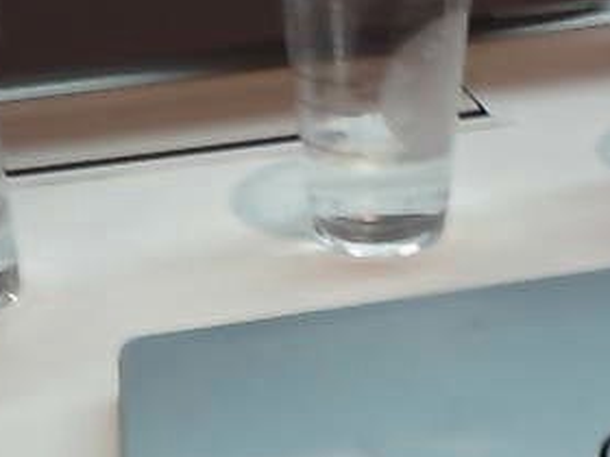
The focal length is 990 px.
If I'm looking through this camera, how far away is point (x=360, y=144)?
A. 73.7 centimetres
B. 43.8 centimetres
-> B
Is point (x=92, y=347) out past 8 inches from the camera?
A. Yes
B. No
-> A
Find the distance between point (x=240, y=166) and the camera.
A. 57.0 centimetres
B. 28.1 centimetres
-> A
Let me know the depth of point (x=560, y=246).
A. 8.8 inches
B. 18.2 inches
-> B
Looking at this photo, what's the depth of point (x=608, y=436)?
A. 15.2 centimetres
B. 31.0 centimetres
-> B
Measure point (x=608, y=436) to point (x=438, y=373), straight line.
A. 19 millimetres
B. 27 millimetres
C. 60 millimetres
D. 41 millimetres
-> C
